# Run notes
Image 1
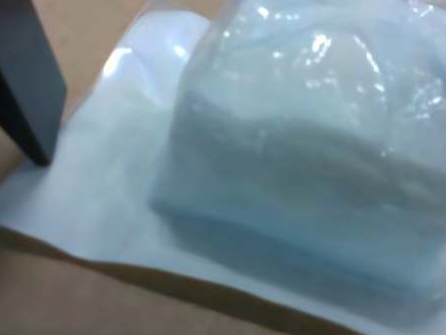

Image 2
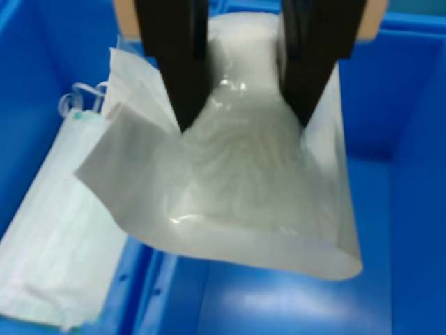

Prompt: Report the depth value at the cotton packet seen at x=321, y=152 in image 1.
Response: Around 90 millimeters.

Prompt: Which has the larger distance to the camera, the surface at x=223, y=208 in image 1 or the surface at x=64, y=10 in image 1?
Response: The surface at x=64, y=10 in image 1, it's more distant.

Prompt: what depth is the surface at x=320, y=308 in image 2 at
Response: Roughly 302 millimeters.

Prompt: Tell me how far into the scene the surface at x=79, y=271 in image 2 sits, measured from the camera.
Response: Around 288 millimeters.

